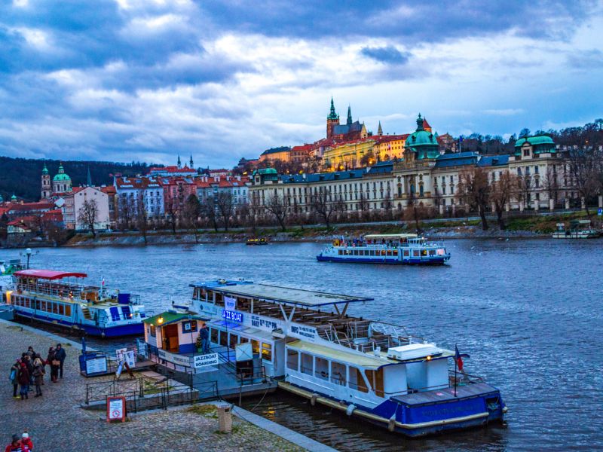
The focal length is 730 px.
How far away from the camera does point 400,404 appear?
945 inches

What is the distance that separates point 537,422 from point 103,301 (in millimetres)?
30999

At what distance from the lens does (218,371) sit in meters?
29.5

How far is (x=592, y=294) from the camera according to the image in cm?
5294

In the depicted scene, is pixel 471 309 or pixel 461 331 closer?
pixel 461 331

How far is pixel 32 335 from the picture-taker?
1658 inches

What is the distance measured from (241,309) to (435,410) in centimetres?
1281

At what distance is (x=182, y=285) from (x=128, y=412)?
46.1 m

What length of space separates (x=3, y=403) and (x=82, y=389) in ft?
9.91

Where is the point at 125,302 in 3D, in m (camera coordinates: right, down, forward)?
(-11.56, 5.03, 47.97)

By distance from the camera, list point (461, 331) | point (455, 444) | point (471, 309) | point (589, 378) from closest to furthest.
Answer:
point (455, 444) → point (589, 378) → point (461, 331) → point (471, 309)

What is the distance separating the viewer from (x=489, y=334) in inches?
1608

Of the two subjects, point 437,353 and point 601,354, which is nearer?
point 437,353

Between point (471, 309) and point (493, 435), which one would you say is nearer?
point (493, 435)

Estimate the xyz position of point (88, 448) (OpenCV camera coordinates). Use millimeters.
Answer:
(-6124, 6406, 21000)

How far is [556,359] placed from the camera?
113 ft

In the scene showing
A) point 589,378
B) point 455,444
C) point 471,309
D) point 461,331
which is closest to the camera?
point 455,444

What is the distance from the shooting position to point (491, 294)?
56.6 meters

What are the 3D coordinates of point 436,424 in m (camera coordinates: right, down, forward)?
(4.40, 6.46, 23.73)

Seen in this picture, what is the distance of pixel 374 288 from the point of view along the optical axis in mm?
65250

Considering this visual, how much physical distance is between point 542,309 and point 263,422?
29.9 meters

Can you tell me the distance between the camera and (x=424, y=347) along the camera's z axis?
25.6 meters

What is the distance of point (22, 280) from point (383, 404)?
42.2 m
